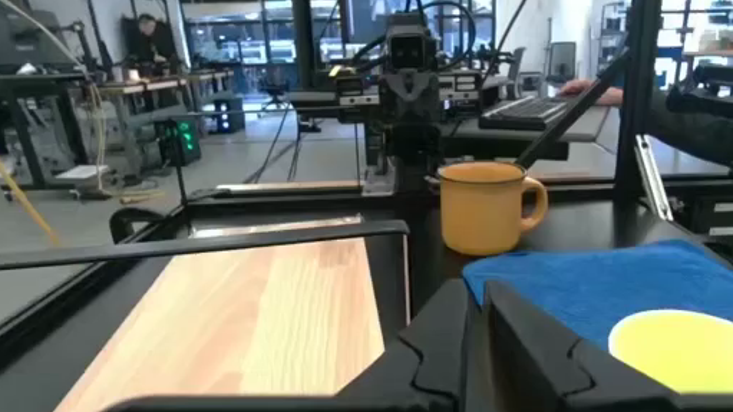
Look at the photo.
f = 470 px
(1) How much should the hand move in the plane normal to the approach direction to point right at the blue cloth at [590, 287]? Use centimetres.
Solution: Right by 14.9 cm, down by 16.7 cm.
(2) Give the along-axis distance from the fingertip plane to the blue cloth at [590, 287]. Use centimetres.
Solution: Around 32.4 cm.
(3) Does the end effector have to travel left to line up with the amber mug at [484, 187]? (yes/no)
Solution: No.
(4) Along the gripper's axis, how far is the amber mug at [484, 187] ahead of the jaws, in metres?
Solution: Around 0.412 m.
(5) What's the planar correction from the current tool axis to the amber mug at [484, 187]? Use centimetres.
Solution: Right by 4.7 cm, down by 8.6 cm.
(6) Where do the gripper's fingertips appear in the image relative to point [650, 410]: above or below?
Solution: Above.
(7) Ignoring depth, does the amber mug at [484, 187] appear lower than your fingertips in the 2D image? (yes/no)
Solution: No.
